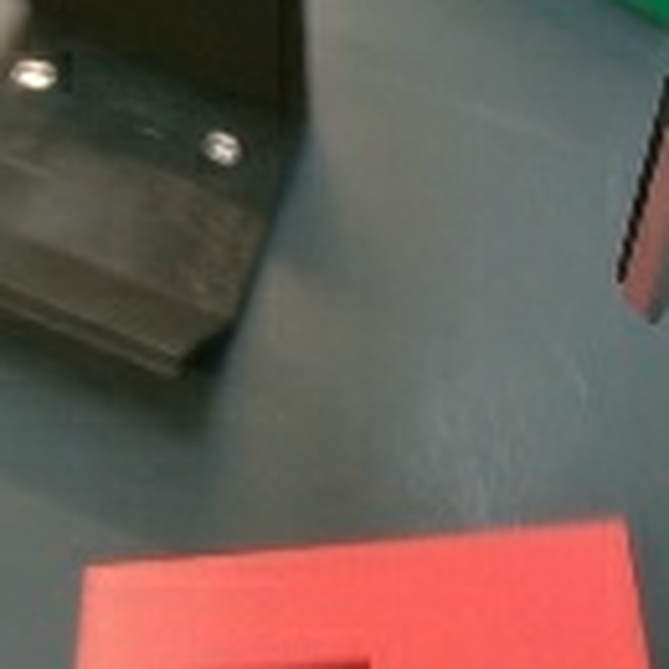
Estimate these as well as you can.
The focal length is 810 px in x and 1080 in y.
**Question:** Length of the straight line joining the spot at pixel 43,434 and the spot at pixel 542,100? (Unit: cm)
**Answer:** 20.3 centimetres.

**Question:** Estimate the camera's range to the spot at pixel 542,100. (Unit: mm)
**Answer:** 313 millimetres.

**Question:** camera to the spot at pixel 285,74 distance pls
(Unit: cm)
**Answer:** 29.1 centimetres.

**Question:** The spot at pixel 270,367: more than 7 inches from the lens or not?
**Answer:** Yes.

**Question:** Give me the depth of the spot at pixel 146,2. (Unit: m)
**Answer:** 0.290 metres.

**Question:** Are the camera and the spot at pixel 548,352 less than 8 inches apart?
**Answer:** No.

